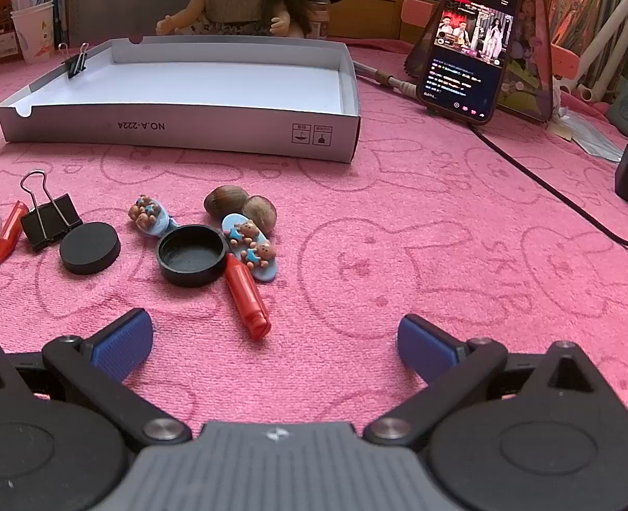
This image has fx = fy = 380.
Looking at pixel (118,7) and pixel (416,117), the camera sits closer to pixel (416,117).
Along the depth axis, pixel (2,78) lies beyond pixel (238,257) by twenty-two centimetres.
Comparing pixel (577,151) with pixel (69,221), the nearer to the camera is pixel (69,221).
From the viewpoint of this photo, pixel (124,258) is eighteen centimetres away.
